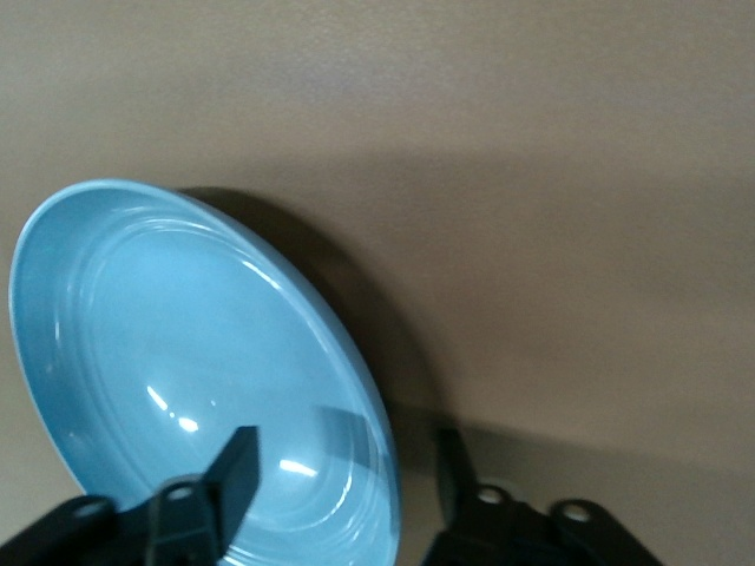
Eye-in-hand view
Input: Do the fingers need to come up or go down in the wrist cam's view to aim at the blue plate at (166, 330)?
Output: up
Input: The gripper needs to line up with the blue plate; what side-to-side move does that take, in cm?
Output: 7.9 cm left
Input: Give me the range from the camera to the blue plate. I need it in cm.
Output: 19.3 cm
